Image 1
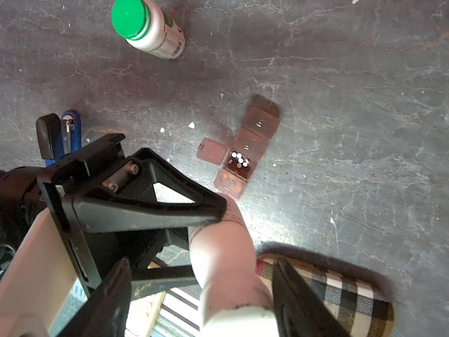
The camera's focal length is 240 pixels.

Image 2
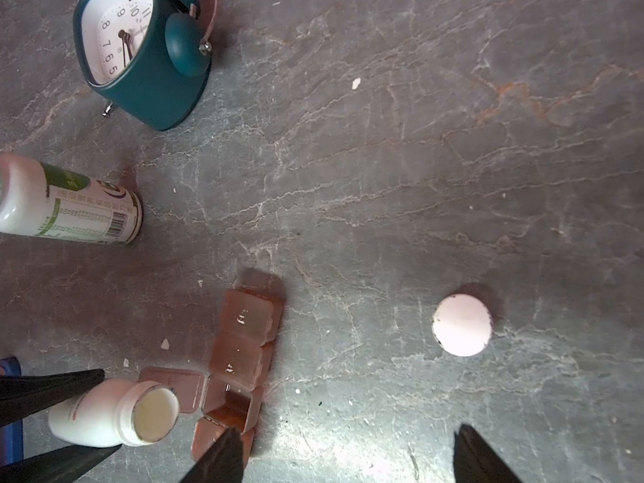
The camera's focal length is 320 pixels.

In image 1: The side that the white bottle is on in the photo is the left.
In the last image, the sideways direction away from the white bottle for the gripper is right.
